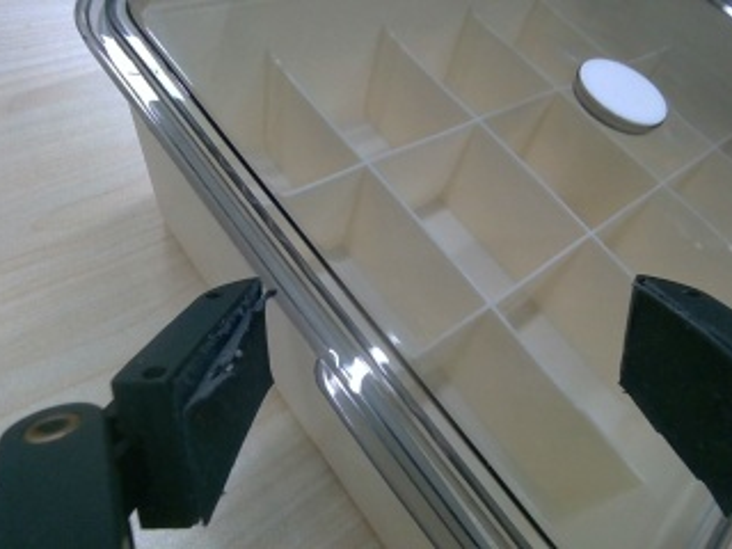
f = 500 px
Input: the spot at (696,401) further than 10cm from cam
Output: No
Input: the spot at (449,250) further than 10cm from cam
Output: Yes
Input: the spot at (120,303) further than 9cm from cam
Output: Yes
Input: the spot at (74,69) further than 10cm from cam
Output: Yes
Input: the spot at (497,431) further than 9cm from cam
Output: Yes
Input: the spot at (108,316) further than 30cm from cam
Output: No
